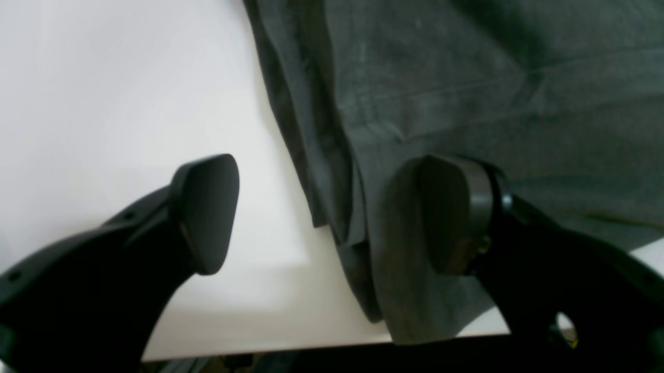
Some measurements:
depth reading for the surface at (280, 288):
14.8 cm.
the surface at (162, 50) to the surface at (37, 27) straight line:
9.0 cm.
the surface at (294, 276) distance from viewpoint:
14.4 cm.
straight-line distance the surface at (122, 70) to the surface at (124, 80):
0.5 cm.
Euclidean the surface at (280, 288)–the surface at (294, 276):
1.2 cm.
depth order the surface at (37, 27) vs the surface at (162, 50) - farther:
The surface at (37, 27).
